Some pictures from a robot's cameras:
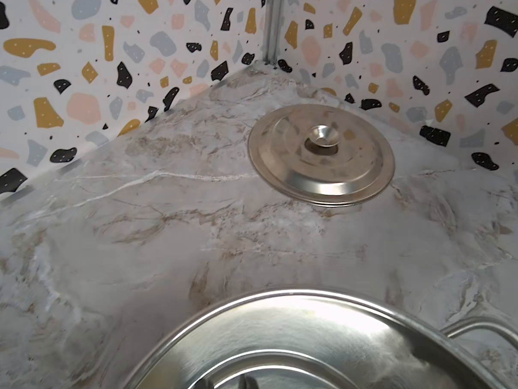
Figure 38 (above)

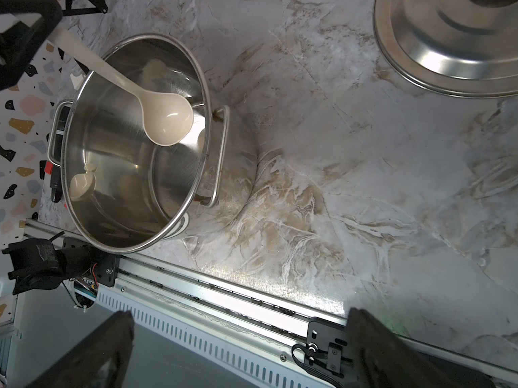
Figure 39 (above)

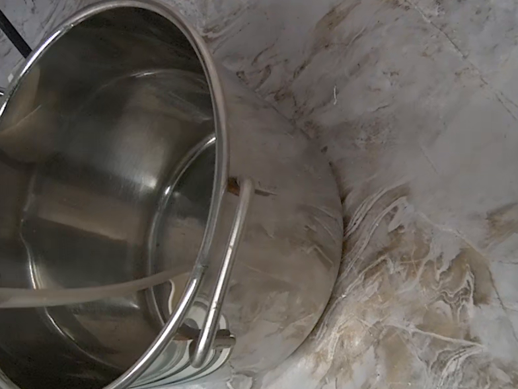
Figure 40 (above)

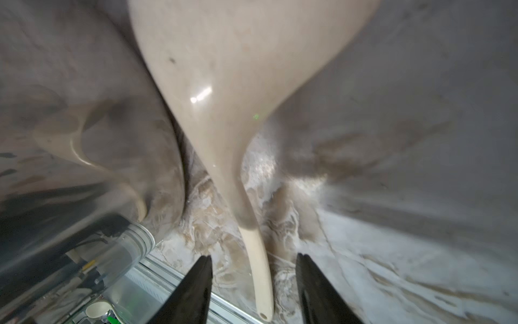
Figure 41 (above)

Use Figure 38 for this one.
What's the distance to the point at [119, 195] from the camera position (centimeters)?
about 44.7 cm
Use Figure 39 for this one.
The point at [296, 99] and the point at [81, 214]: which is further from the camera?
the point at [296, 99]
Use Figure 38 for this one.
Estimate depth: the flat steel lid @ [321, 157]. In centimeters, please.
about 52.2 cm
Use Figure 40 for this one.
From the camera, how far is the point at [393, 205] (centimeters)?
about 37.0 cm
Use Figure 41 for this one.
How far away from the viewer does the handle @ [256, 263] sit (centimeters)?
about 15.6 cm
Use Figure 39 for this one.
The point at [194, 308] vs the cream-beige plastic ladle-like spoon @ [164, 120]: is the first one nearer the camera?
nope
